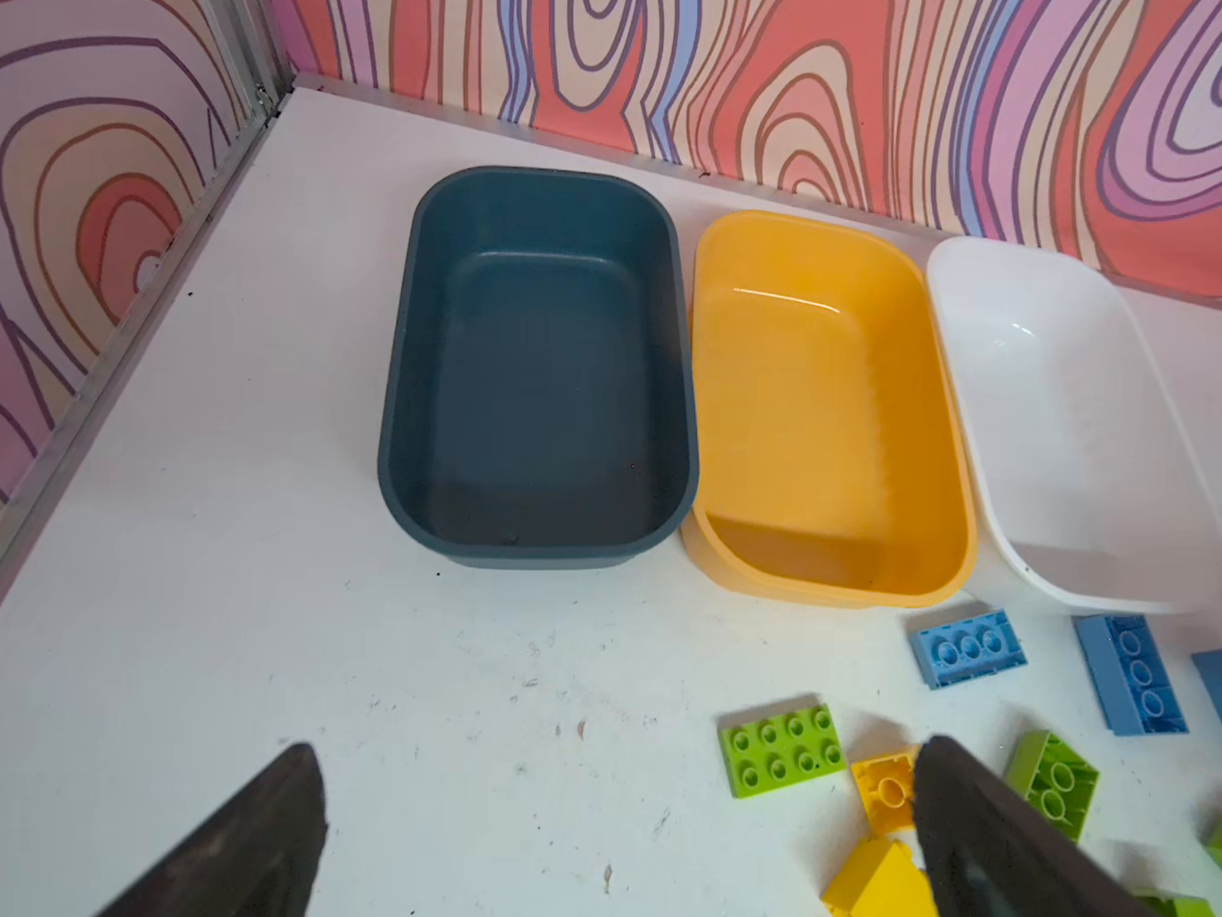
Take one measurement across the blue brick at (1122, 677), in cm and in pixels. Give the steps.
True size ≈ 4.3 cm
Edge pixels: (1095, 687), (1162, 663)
Size in the image = √((1162 - 1095)² + (687 - 663)²) = 71 px
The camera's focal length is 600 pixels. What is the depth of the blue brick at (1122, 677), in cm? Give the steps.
Depth = focal length · true size / size in the image = 600 · 4.3 / 71 = 36.3 cm
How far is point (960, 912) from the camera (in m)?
0.083
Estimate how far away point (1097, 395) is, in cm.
44.0
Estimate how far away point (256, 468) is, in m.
0.352
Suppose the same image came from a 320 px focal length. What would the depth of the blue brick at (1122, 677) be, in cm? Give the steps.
Depth = focal length · true size / size in the image = 320 · 4.3 / 71 = 19.4 cm
